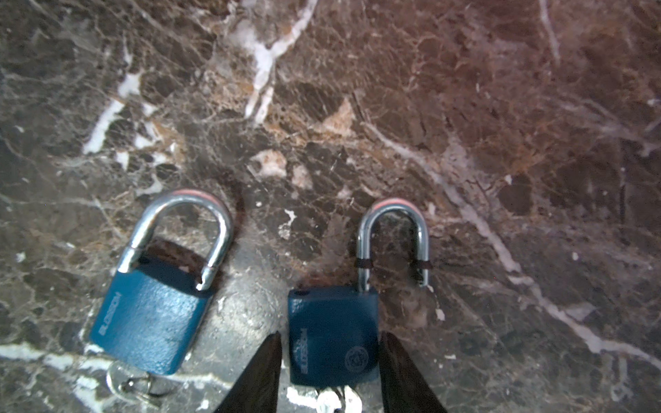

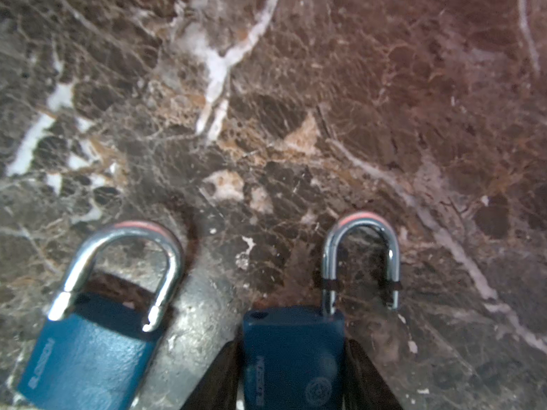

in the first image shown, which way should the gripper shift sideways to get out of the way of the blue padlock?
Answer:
Right
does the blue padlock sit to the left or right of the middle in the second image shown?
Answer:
Left
